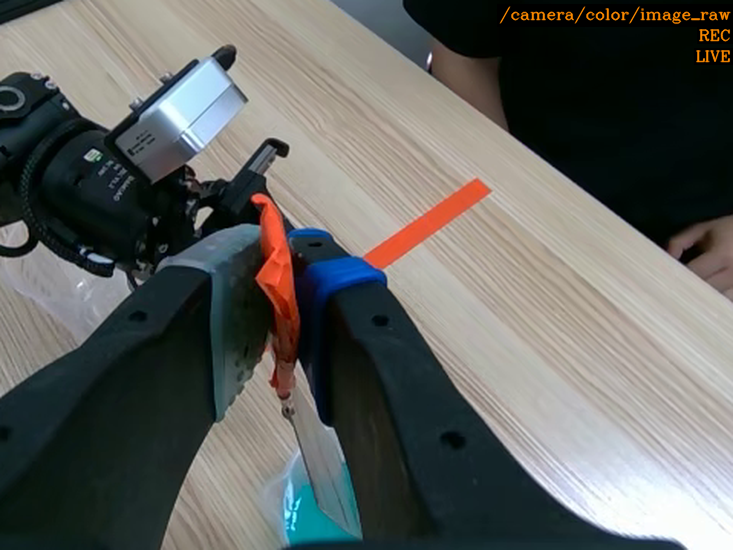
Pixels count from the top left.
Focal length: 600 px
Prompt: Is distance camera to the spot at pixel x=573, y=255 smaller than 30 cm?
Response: No.

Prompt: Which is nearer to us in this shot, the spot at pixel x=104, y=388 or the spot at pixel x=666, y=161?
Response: The spot at pixel x=104, y=388.

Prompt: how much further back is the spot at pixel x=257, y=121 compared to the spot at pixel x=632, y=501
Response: 16.6 cm.

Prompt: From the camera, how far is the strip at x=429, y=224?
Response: 52.0 cm.

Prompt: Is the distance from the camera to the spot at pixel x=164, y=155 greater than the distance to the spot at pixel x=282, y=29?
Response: No.

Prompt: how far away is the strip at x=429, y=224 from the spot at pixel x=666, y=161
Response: 27.1 cm.

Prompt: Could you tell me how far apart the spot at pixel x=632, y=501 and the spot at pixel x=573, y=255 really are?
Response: 19.2 cm.

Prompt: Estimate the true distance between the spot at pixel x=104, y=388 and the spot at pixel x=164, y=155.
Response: 16.8 cm.

